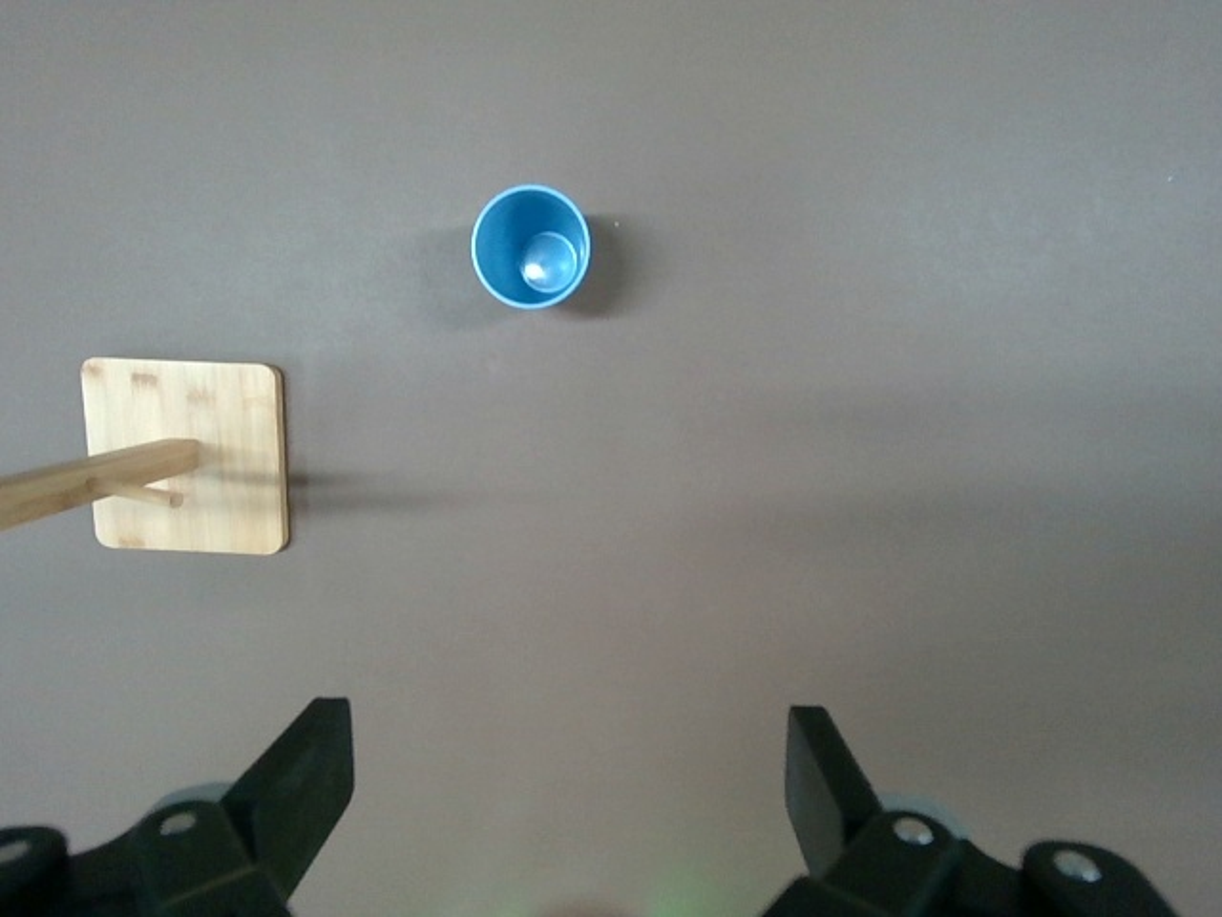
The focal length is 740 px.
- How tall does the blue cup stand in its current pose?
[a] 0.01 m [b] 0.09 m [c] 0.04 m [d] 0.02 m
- b
